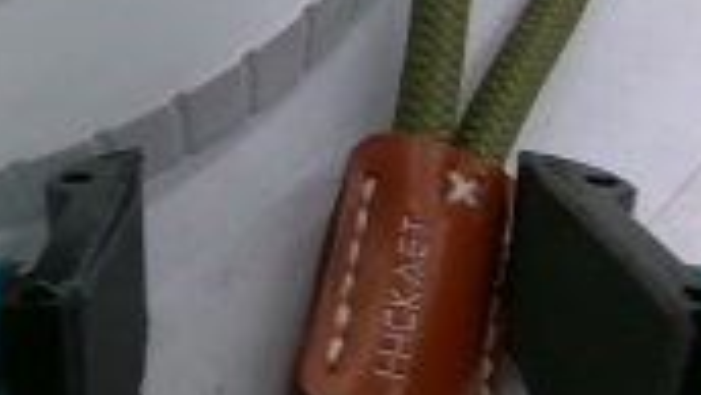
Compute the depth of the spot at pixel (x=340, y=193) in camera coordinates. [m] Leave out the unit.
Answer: 0.109
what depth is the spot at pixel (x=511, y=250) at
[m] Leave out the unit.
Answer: 0.094
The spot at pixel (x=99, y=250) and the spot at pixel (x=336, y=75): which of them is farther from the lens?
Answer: spot at pixel (x=336, y=75)
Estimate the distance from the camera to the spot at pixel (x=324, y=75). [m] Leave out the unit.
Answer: 0.122
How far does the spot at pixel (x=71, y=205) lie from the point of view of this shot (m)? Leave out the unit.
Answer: 0.080
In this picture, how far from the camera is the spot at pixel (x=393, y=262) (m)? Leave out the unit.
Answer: 0.102
